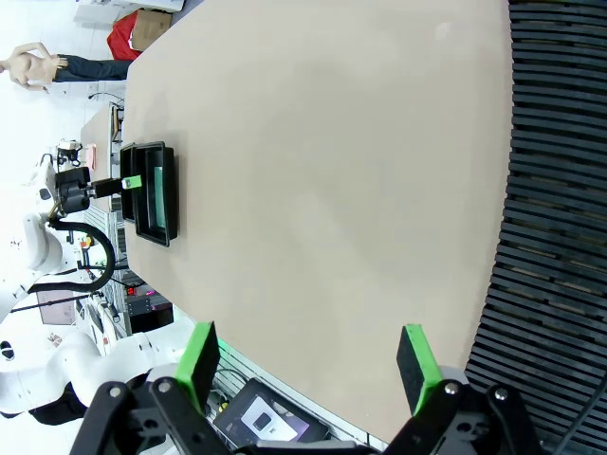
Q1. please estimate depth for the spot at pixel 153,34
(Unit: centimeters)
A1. 247.7cm

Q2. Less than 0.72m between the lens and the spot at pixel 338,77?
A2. yes

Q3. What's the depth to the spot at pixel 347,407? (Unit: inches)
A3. 14.2in

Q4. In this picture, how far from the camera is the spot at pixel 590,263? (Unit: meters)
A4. 0.161m

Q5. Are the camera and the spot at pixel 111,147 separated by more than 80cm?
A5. yes

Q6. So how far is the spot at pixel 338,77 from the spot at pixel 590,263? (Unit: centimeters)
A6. 28.0cm

